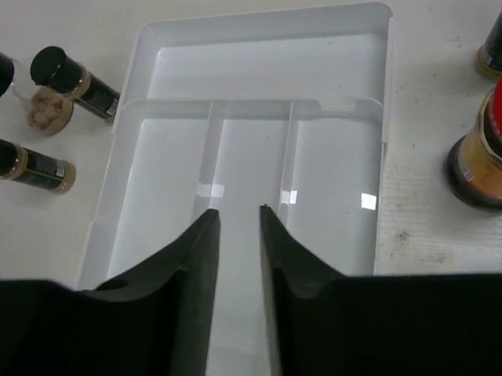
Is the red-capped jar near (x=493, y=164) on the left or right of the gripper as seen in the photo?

The answer is right.

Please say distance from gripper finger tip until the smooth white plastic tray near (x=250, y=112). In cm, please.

21.9 centimeters, roughly.

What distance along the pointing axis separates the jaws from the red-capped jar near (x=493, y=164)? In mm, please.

About 48 millimeters, forward only.

